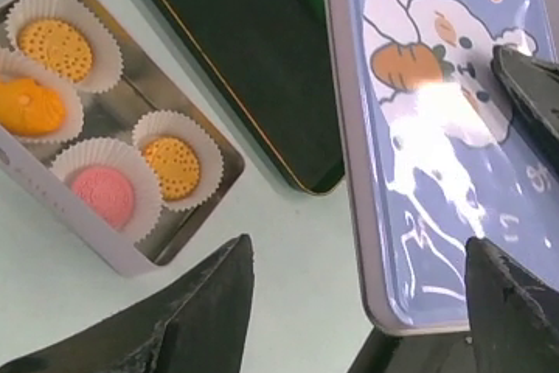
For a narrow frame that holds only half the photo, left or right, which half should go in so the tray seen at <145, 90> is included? Left.
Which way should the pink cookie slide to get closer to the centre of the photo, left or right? Right.
